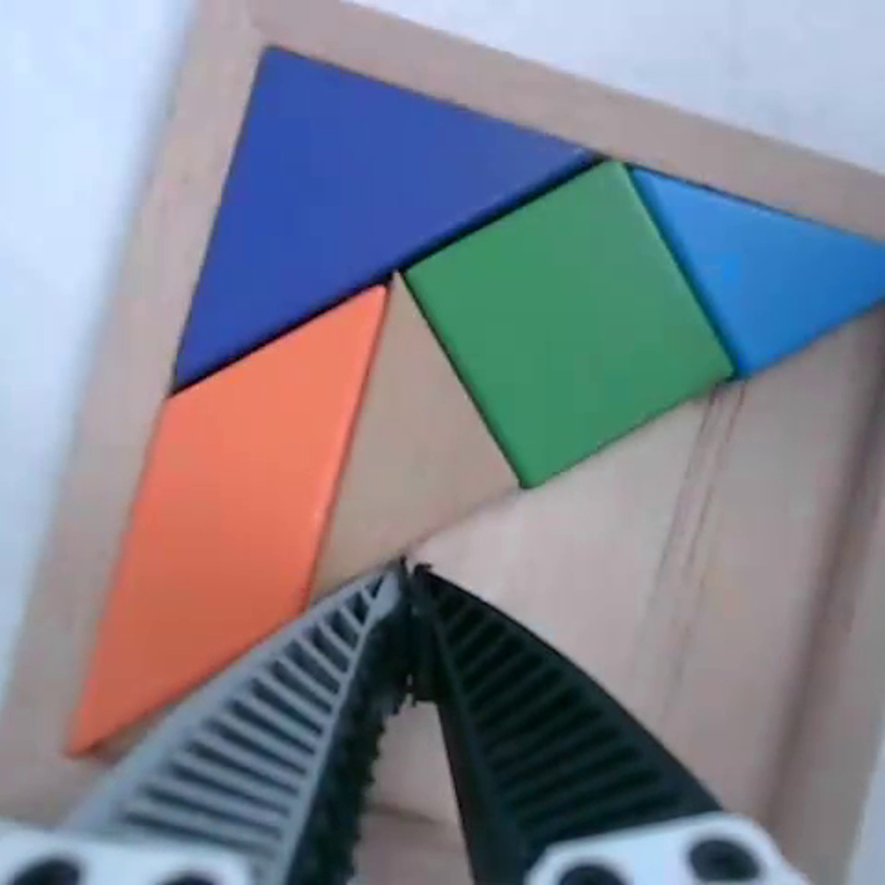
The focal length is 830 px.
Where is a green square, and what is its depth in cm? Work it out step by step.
Pixel: (566, 323)
Opposite edges: (509, 214), (632, 431)
Size in the image = √((632 − 509)² + (431 − 214)²) = 249 px
True size ≈ 3.6 cm
Distance from the camera = focal length × true size ÷ size in the image = 830 × 3.6 ÷ 249 = 12.0 cm
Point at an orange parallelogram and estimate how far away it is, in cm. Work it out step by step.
Pixel: (227, 524)
Opposite edges: (137, 493), (322, 545)
Size in the image = √((322 − 137)² + (545 − 493)²) = 192 px
True size ≈ 2.7 cm
Distance from the camera = focal length × true size ÷ size in the image = 830 × 2.7 ÷ 192 = 11.7 cm
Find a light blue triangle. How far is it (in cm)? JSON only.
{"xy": [773, 266], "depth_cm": 12.5}
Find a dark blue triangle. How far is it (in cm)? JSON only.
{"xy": [347, 196], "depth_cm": 11.7}
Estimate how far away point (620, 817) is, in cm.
8.3
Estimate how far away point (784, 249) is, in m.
0.125
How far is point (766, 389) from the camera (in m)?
0.131
